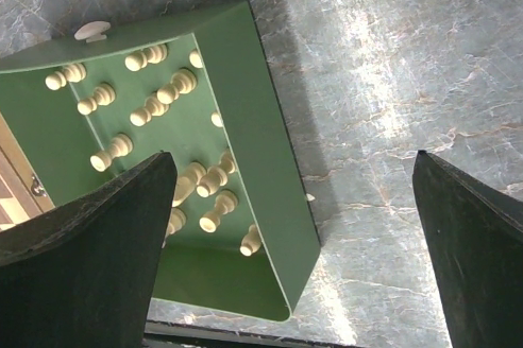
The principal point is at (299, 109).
Q: Give the coordinates of the pale pawn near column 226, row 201 relative to where the fingertips meet when the gripper is closed, in metres, camera axes x right, y down, z forward.
A: (-0.051, 0.050, 0.190)
Q: Please determine the vector pointing from the gripper's fingertips to the pale round disc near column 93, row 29, with components in metres along the camera axes (x right, y down, z forward).
A: (-0.120, -0.065, 0.121)
